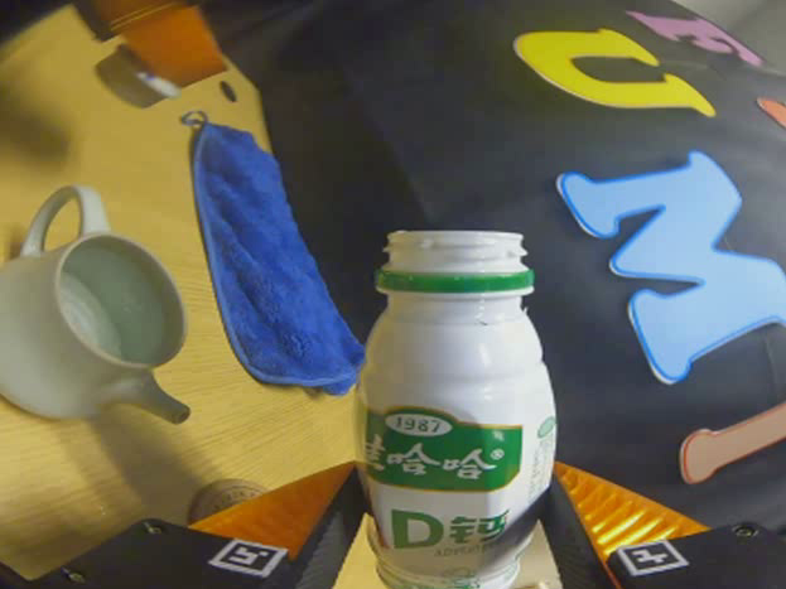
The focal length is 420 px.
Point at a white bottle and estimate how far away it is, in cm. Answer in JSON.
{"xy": [454, 390], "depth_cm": 9.8}
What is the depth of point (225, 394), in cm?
27.2
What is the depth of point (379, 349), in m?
0.107
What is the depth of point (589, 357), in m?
0.482
